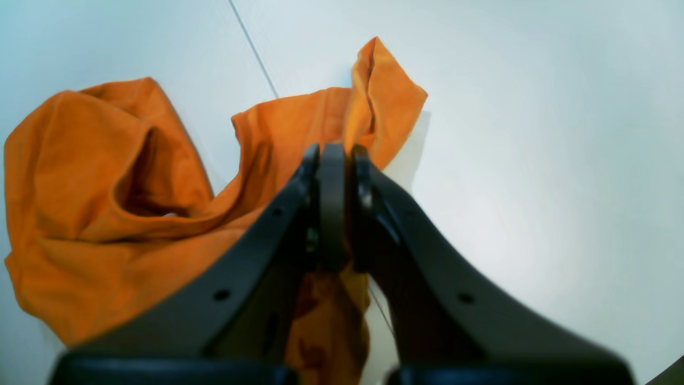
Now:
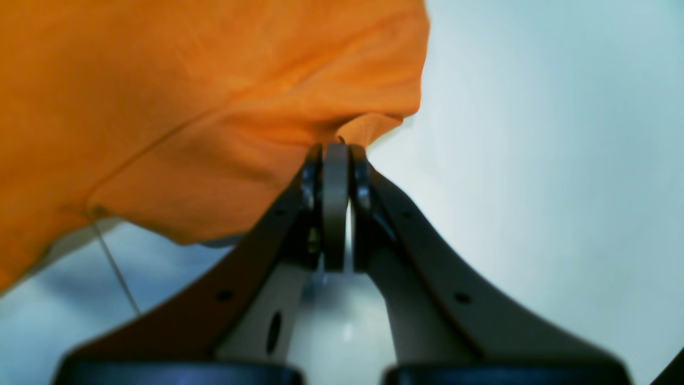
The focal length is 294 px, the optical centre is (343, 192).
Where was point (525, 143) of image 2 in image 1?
[624, 81]
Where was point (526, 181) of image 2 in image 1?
[627, 113]
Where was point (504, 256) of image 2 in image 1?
[609, 178]
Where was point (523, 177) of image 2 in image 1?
[624, 110]
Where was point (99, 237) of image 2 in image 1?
hidden
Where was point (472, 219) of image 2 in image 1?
[574, 148]
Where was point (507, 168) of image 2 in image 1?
[607, 103]
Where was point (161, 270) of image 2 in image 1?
hidden
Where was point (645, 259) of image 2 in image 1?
out of view
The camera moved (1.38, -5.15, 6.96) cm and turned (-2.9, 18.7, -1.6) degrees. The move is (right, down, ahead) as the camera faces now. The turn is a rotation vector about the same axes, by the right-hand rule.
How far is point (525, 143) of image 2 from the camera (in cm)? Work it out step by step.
Same point in image 1: (624, 81)
Lens distortion: small
Without the rotation = (624, 81) rotated by (2.9, -18.7, 1.6) degrees = (485, 94)
Shift in y = 94 − 143 = -49 px
Pixels from centre = 94 − 192 = -98 px
Depth = (focal length × move down − pixels from centre × move ahead) / shift = (294 × (-5.15) − (-98) × 6.96) / (-49) = (-1514.1 − (-682.08)) / (-49) = -832.02 / (-49) = 17.0 cm
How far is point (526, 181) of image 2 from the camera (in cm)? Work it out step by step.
Same point in image 1: (627, 113)
Lens distortion: small
Without the rotation = (627, 113) rotated by (2.9, -18.7, 1.6) degrees = (486, 120)
Shift in y = 120 − 181 = -61 px
Pixels from centre = 120 − 192 = -72 px
Depth = (focal length × move down − pixels from centre × move ahead) / shift = (294 × (-5.15) − (-72) × 6.96) / (-61) = (-1514.1 − (-501.12)) / (-61) = -1012.98 / (-61) = 16.6 cm
